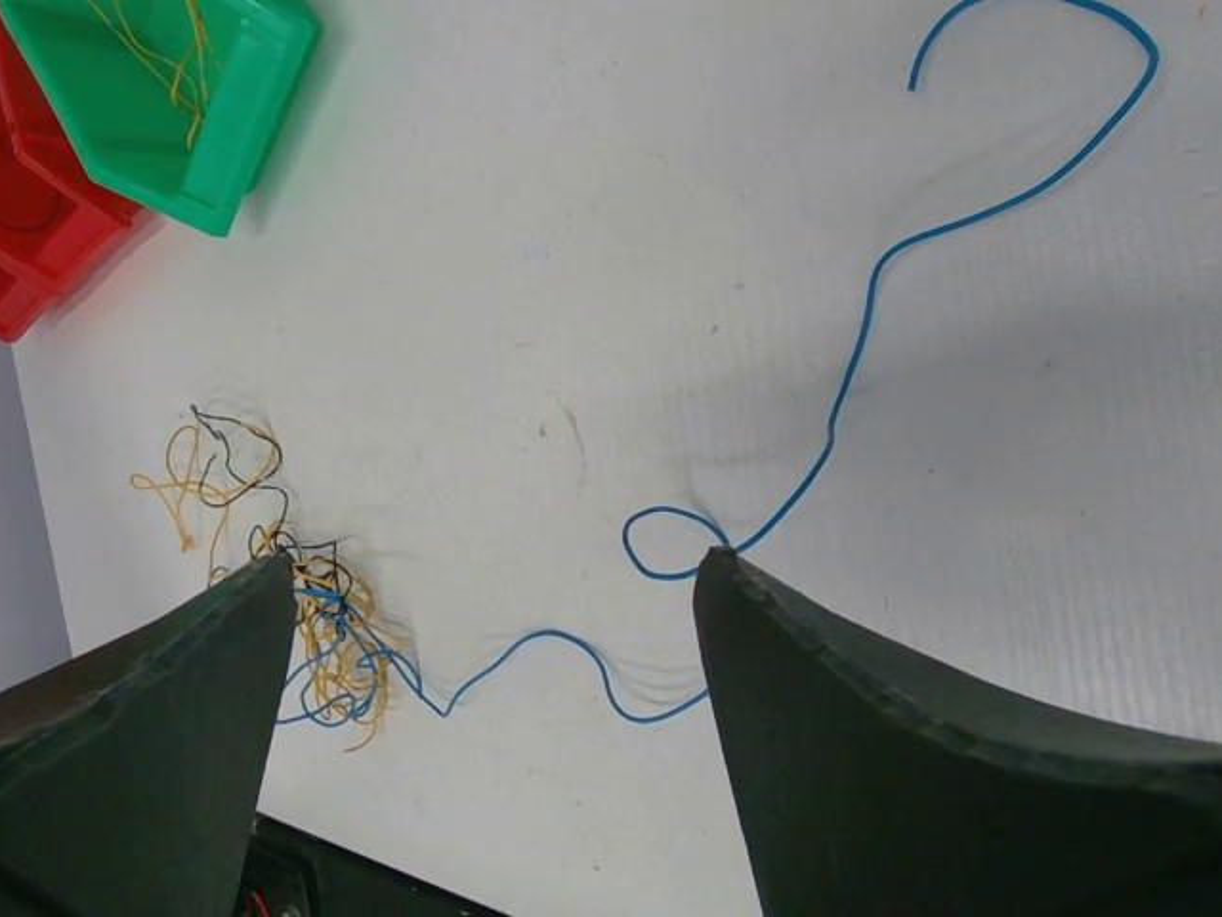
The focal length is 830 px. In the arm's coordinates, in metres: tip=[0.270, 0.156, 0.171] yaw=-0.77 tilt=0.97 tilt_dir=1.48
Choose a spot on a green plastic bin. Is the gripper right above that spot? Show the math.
Green plastic bin: at (126, 125)
Where the gripper would land: (830, 453)
Offset right in the picture: about -0.347 m
Offset up in the picture: about 0.141 m
Picture right, in the arm's axes = (cos(yaw), sin(yaw)) = (cos(-0.77), sin(-0.77)) = (0.718, -0.696)
Picture up, in the arm's axes = (-sin(yaw), cos(yaw)) = (0.696, 0.718)
Move = offset right * picture right + offset up * picture up = -0.347 * (0.718, -0.696) + 0.141 * (0.696, 0.718) = (-0.151, 0.343) m
Goal = tip + move = (0.270, 0.156) + (-0.151, 0.343) = (0.119, 0.499) m
Length of the move = sqrt((-0.151)^2 + 0.343^2) = 0.375 m
Lined up (within 0.02 m)? 0.375 >= 0.02, so no
